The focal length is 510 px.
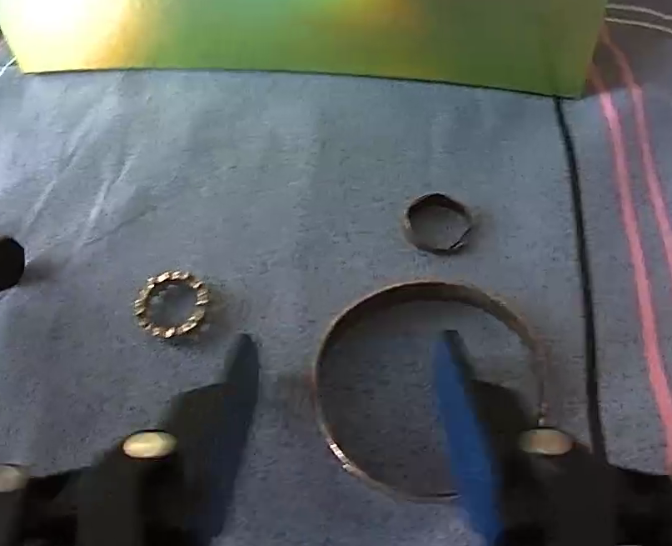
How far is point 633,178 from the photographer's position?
0.16 metres

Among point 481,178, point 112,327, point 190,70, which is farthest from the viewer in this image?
point 190,70

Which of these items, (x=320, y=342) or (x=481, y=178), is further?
(x=481, y=178)

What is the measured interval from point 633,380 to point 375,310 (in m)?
0.08

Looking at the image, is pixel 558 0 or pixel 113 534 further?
pixel 558 0

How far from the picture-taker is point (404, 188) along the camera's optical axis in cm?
16.5

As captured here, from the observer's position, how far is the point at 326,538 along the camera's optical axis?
0.11 meters

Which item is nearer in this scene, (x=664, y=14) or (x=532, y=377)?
(x=532, y=377)

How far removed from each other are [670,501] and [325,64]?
187 mm

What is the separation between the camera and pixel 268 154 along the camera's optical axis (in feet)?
0.58

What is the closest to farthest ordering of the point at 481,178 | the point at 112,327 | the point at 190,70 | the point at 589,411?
1. the point at 589,411
2. the point at 112,327
3. the point at 481,178
4. the point at 190,70

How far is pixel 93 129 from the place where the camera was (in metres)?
0.19

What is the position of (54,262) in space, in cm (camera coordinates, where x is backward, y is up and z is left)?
(-15.8, 0.2, 9.7)

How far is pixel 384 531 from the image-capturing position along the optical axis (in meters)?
0.11

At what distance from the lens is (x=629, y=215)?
0.499ft

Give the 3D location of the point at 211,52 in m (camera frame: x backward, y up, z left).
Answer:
(-0.196, 0.091, 0.053)

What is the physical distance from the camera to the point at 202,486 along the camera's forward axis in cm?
7.2

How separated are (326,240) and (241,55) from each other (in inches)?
3.77

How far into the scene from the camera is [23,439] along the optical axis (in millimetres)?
123

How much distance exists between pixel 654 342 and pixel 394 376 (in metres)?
0.08

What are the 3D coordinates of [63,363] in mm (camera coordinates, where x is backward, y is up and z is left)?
(-137, -29, 81)

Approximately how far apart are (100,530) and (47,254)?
0.13m

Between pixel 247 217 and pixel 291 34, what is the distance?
78mm
